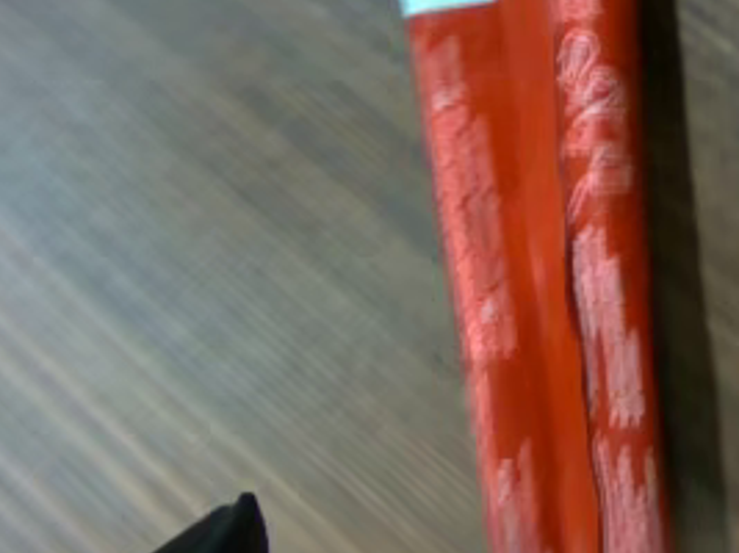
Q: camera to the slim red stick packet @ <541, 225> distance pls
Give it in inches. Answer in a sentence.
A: Measured from the camera, the slim red stick packet @ <541, 225> is 4.2 inches away.
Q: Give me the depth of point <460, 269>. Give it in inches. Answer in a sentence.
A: In camera coordinates, point <460, 269> has a depth of 4.4 inches.
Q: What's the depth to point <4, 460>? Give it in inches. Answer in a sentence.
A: The depth of point <4, 460> is 7.4 inches.
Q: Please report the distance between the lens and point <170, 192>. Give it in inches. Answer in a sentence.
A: Point <170, 192> appears at a camera distance of 5.9 inches.
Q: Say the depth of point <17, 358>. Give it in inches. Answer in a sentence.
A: Point <17, 358> sits 7.0 inches from the camera.
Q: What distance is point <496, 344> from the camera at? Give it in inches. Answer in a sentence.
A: Relative to the camera, point <496, 344> sits at a depth of 4.4 inches.
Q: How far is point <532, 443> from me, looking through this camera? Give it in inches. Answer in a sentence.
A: The photo places point <532, 443> at a depth of 4.4 inches.
